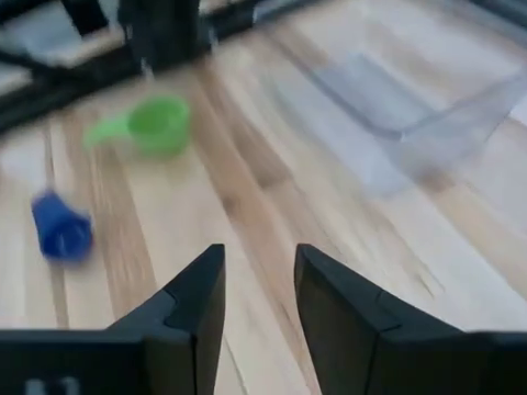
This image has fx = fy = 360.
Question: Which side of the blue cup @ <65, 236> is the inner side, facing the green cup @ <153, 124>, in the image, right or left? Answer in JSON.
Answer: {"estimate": "right"}

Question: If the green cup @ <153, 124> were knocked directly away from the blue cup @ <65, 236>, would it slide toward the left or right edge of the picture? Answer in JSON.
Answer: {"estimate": "right"}

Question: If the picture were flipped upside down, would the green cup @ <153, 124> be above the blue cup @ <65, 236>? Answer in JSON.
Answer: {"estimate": "no"}

